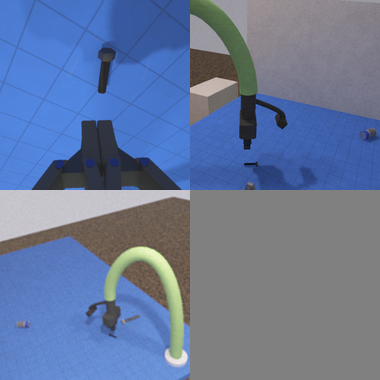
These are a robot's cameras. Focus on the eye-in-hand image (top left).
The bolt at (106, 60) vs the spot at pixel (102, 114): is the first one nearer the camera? yes
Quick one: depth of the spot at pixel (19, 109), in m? 0.178 m
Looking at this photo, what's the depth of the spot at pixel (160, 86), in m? 0.172 m
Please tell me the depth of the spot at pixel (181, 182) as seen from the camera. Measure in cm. 31.1 cm
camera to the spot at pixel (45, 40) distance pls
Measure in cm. 13.4 cm
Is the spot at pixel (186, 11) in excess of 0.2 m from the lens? no
